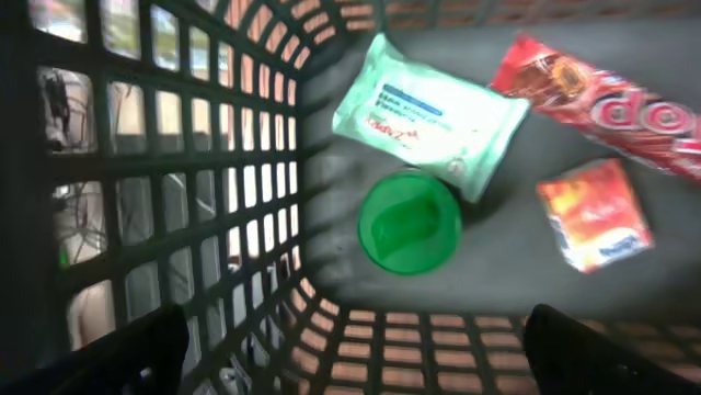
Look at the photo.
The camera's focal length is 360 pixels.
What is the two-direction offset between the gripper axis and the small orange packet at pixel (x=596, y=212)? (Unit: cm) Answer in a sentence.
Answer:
To center the small orange packet at pixel (x=596, y=212) on the tool axis, the gripper moves 17.8 cm right and 5.1 cm down.
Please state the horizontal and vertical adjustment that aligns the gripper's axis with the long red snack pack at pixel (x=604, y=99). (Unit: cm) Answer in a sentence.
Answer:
Correction is 18.6 cm right and 2.3 cm up.
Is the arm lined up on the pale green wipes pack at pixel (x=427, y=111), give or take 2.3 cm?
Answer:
no
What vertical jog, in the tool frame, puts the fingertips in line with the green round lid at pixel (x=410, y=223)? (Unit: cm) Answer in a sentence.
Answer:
For the arm to point straight at the green round lid at pixel (x=410, y=223), its up/down shift in the tool frame is 4.0 cm down.
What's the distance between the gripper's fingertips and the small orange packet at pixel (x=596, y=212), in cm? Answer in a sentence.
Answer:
The small orange packet at pixel (x=596, y=212) is 24.3 cm away.
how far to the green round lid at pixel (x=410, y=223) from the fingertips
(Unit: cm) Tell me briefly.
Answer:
Something like 13.3 cm.
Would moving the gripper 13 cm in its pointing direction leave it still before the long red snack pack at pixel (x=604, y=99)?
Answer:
yes
